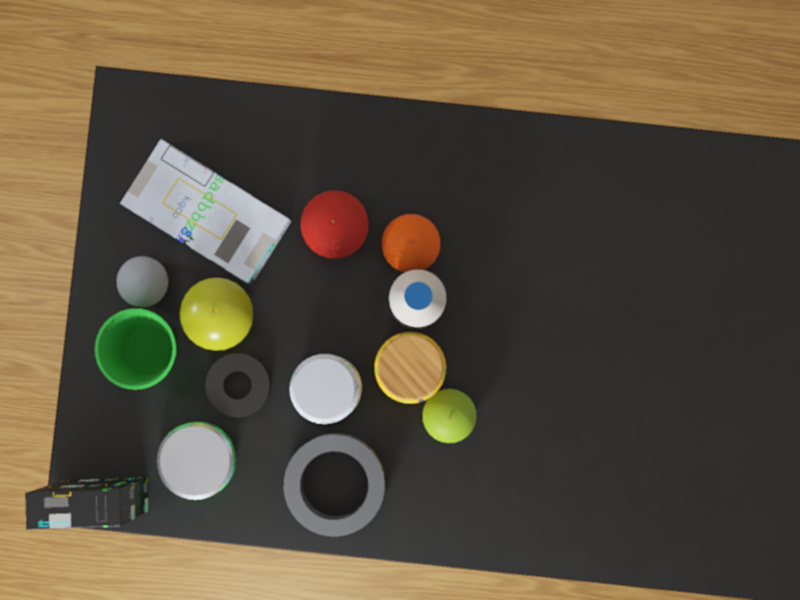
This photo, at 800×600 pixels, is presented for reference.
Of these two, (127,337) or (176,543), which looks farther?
(176,543)

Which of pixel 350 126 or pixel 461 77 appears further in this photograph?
pixel 461 77

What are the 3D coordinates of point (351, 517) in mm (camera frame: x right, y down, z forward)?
(-53, 240, 1789)

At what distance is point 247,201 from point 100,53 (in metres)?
0.900

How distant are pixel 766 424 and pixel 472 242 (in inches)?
15.43

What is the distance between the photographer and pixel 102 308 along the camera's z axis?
1.847 metres

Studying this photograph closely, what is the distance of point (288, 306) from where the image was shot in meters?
1.847

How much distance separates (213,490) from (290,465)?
0.301ft

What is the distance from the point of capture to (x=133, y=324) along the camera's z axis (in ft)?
5.953

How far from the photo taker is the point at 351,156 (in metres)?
1.855

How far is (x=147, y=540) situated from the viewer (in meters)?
2.578

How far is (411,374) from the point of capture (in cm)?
174.6

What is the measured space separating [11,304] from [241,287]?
0.867 m

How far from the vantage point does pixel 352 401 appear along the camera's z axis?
1710 mm

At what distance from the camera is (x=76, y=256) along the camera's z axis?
72.82 inches

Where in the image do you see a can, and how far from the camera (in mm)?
(196, 460), 1805 mm

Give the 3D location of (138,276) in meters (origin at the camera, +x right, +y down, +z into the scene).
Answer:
(-0.289, -0.026, 1.792)
